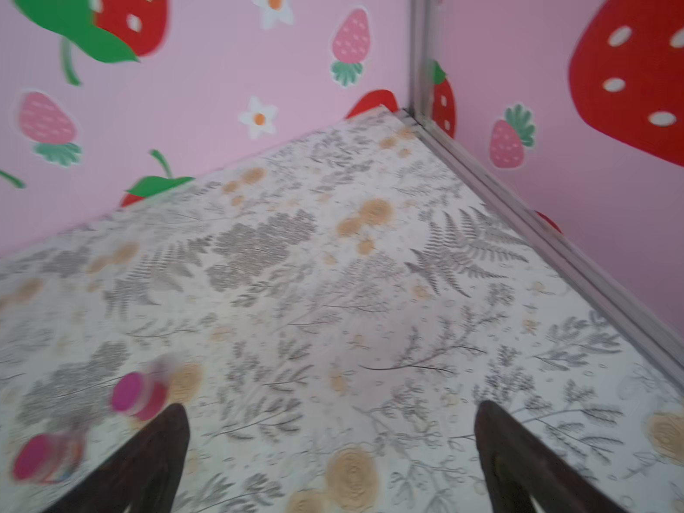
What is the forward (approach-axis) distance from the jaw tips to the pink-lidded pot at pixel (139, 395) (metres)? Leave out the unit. 0.137
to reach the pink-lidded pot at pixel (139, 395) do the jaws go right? no
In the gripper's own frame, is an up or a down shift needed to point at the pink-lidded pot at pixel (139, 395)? down
